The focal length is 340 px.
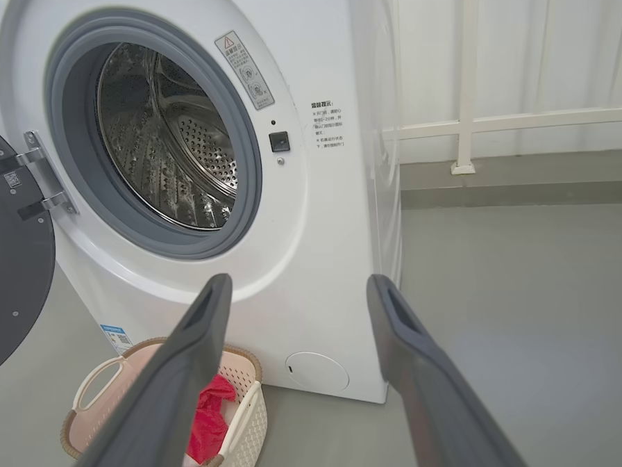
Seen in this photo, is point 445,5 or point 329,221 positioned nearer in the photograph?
point 329,221

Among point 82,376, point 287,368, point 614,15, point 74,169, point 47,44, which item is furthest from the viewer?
point 614,15

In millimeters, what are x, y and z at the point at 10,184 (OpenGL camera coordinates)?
(-425, 69, -443)

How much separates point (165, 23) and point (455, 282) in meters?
0.75

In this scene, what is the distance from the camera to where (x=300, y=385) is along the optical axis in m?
0.58

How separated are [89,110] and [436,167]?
3.387ft

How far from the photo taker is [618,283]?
2.379 ft

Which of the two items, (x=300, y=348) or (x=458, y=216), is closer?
(x=300, y=348)

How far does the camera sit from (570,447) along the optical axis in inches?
18.88

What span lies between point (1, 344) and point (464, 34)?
1.20 m

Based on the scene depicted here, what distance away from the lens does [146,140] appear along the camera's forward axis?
665 mm

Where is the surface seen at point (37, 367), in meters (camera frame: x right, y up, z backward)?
(-0.666, -0.327, -0.774)

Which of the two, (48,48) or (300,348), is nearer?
(48,48)

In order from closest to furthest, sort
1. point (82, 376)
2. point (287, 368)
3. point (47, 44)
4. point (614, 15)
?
point (47, 44), point (287, 368), point (82, 376), point (614, 15)

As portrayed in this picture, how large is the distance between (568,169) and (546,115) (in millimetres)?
180

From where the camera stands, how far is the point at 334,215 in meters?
0.39

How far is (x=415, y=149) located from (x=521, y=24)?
0.43 meters

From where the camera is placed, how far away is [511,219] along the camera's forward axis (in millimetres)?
1003

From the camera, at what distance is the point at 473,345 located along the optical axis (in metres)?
0.65

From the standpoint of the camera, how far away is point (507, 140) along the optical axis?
1.14m

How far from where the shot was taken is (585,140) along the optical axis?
108.7cm

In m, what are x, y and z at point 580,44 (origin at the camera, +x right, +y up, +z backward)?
(0.713, 0.500, -0.911)

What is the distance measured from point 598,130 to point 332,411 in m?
1.15
